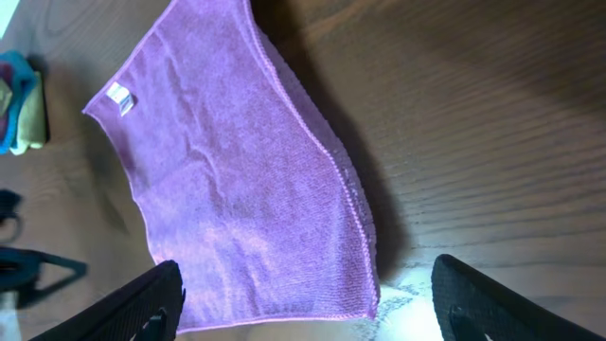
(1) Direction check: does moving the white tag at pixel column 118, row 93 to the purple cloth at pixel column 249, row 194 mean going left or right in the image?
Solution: Right.
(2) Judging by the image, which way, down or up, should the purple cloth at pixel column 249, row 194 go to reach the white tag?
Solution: Up.
